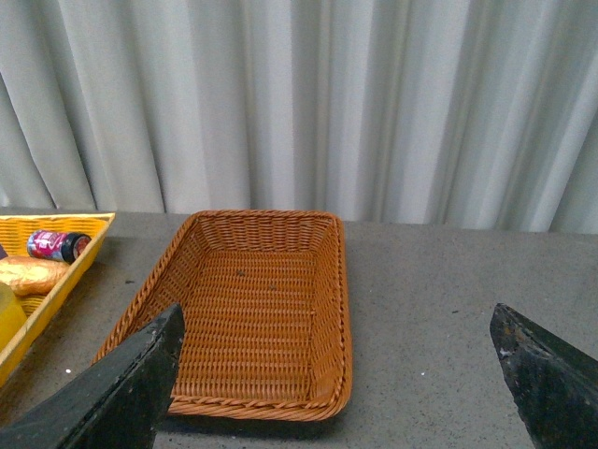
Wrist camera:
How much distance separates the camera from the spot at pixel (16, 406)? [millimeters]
around 384 millimetres
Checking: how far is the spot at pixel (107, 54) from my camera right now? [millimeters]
around 579 millimetres
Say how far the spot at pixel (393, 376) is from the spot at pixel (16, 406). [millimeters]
around 401 millimetres
